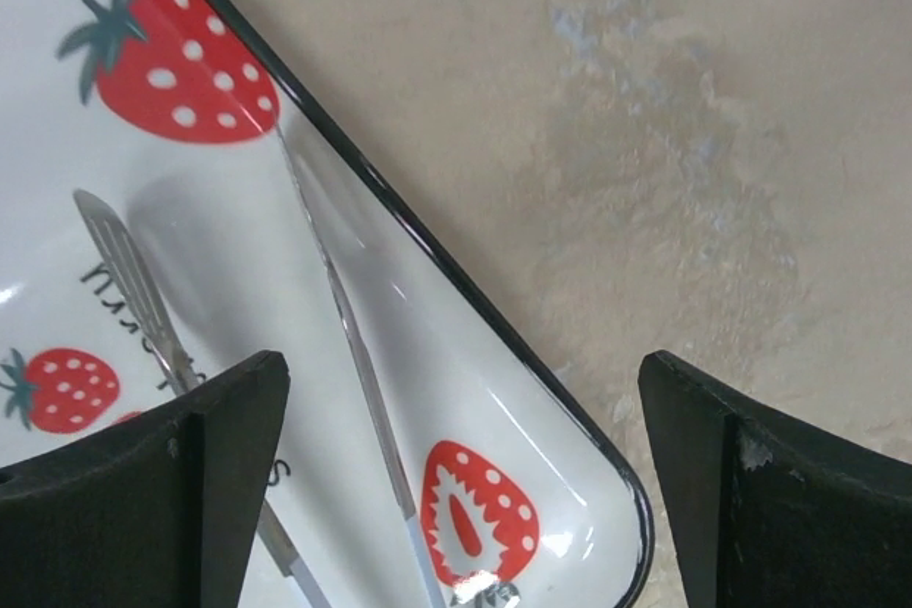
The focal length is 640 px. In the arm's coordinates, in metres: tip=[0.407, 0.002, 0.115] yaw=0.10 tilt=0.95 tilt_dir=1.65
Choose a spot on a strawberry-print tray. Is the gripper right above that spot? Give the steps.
Strawberry-print tray: at (53, 63)
Going straight down, the gripper lands at: (456, 351)
Offset right in the picture ≈ -0.152 m
Offset up in the picture ≈ 0.107 m
Picture right, in the arm's axes = (cos(yaw), sin(yaw)) = (cos(0.10), sin(0.10)) = (0.995, 0.100)
Picture up, in the arm's axes = (-sin(yaw), cos(yaw)) = (-0.100, 0.995)
Move = offset right × picture right + offset up × picture up = -0.152 × (0.995, 0.100) + 0.107 × (-0.100, 0.995) = (-0.162, 0.091) m
Goal = tip + move = (0.407, 0.002) + (-0.162, 0.091) = (0.245, 0.093) m
Length of the move = √((-0.162)² + 0.091²) = 0.186 m
Lined up (within 0.02 m)? 0.186 ≥ 0.02, so no
